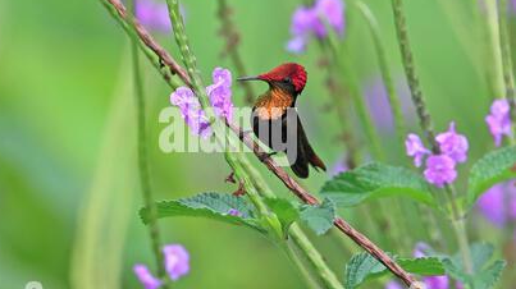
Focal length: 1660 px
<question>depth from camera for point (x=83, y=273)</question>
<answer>The camera is 1146 mm from point (x=83, y=273).</answer>
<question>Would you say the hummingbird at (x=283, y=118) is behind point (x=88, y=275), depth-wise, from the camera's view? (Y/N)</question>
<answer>N</answer>
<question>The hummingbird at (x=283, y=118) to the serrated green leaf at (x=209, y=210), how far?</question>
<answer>Looks like 54 mm.</answer>
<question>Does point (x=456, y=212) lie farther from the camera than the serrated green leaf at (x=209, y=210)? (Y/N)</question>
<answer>Y</answer>
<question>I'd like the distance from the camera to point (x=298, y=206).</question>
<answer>About 752 mm.</answer>
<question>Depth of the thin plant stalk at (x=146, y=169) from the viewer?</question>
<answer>The depth is 805 mm.</answer>
